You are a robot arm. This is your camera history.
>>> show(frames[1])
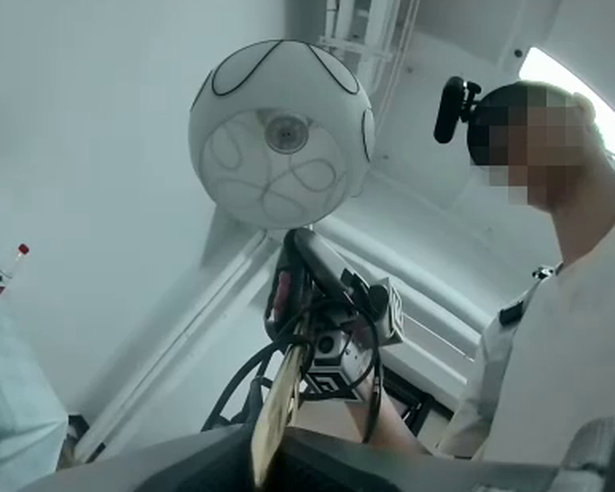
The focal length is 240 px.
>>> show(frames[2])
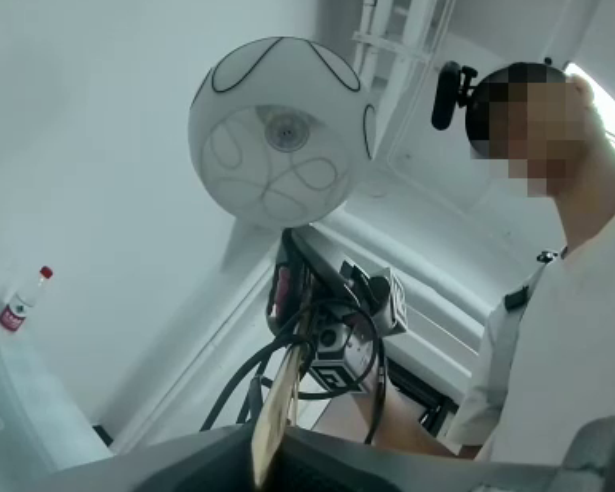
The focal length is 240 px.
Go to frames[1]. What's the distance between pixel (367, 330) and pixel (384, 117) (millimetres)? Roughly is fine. 2174
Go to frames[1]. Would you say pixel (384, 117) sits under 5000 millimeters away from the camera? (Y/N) Y.
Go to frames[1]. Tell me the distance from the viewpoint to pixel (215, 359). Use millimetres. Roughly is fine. 1290
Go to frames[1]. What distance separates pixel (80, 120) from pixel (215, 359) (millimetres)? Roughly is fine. 1400
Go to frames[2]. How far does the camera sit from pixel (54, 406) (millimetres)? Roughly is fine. 285
